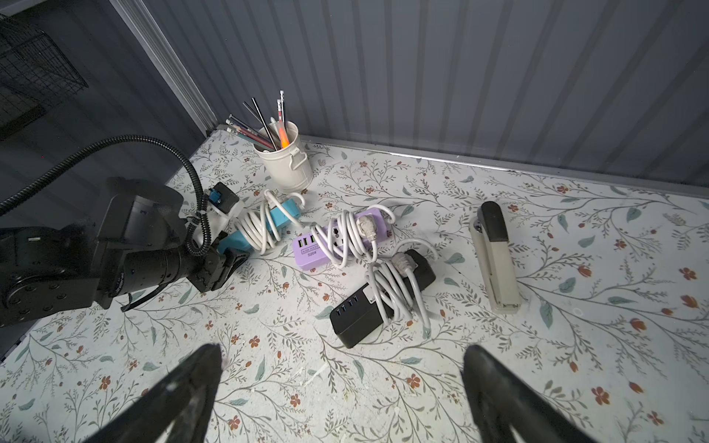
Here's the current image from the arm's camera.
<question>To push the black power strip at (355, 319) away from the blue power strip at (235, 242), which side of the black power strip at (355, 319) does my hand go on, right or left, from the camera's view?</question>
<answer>Left</answer>
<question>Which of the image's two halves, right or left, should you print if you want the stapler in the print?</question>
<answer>Right</answer>
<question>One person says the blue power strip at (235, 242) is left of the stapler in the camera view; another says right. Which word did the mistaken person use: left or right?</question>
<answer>Right</answer>
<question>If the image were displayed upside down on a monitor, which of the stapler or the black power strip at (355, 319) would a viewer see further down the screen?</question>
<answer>The stapler</answer>
